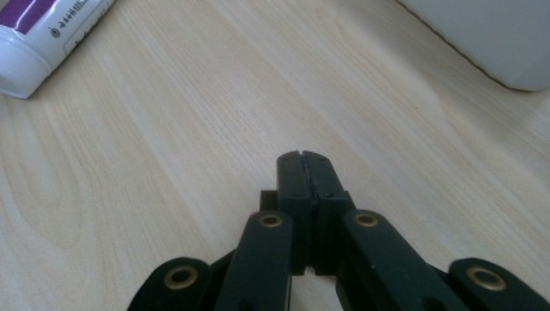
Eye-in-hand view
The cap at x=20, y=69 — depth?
The cap at x=20, y=69 has a depth from the camera of 0.137 metres.
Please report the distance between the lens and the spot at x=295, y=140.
The camera's distance to the spot at x=295, y=140 comes out to 0.145 metres.
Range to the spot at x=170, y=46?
Looking through the camera, the spot at x=170, y=46 is about 0.171 metres away.
